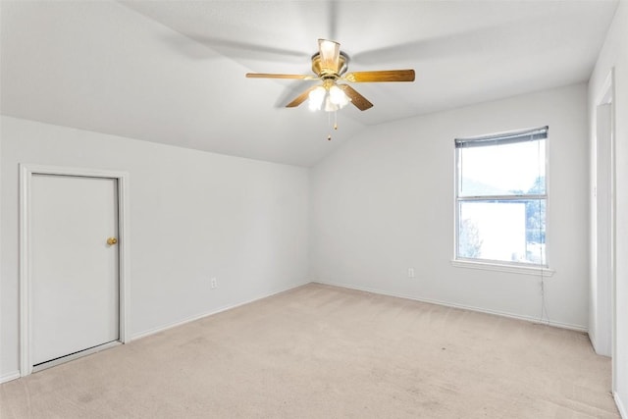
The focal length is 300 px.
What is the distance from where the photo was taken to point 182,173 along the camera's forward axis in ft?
11.5

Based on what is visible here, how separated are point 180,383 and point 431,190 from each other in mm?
3549

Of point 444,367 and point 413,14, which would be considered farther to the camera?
point 444,367

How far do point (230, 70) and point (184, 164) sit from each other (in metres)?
1.29

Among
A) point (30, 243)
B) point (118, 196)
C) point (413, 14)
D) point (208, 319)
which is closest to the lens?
point (413, 14)

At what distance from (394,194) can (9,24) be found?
4090 mm

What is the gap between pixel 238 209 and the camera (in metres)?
4.16

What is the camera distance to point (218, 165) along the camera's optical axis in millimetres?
3891

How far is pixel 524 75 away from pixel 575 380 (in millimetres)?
2696

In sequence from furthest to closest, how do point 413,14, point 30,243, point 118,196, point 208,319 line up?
point 208,319
point 118,196
point 30,243
point 413,14

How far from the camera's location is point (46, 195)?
2582 mm

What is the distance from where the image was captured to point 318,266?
5316 mm

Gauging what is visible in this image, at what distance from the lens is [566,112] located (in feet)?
10.6

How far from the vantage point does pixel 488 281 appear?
12.2 ft

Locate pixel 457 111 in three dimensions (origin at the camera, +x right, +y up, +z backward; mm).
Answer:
(1850, 1262, -3893)

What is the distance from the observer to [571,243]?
324 cm

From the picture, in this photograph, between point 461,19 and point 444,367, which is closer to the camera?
point 461,19

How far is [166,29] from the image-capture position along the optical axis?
2.19 meters

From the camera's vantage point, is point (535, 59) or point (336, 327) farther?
point (336, 327)

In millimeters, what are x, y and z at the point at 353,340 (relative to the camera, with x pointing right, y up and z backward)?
(395, -1307, -3008)

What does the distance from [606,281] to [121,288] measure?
175 inches

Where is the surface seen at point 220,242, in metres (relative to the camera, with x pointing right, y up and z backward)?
(-1.21, -0.43, -3.92)

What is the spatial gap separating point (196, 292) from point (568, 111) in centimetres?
463
